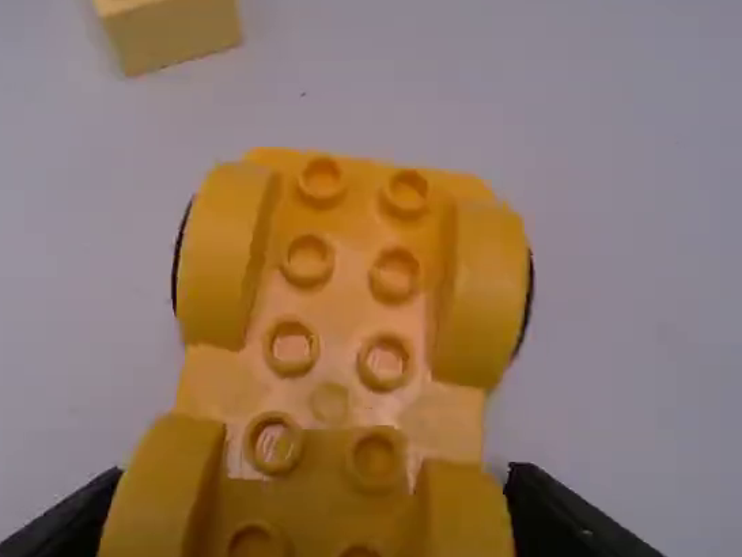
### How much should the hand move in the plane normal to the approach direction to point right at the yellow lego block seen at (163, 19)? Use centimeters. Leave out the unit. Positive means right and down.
-3.7, -7.8

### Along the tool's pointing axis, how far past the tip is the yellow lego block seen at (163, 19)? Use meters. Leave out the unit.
0.071

